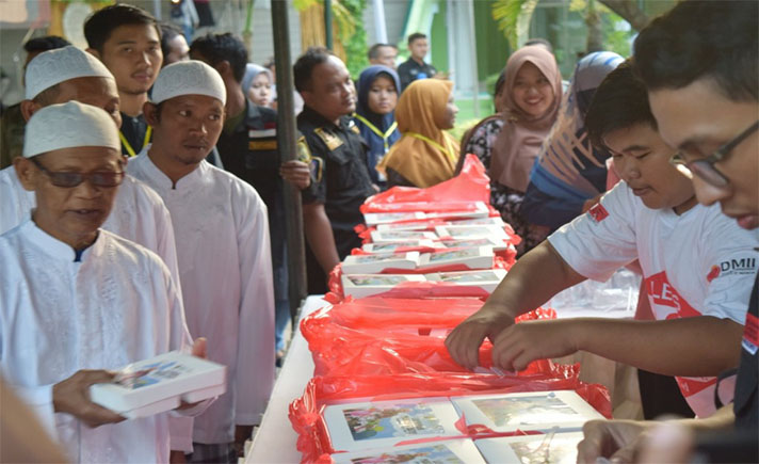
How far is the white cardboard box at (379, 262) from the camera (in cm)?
268.2
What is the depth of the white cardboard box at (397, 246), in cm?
300.0
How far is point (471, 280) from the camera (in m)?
2.473
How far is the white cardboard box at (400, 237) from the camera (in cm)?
319.9
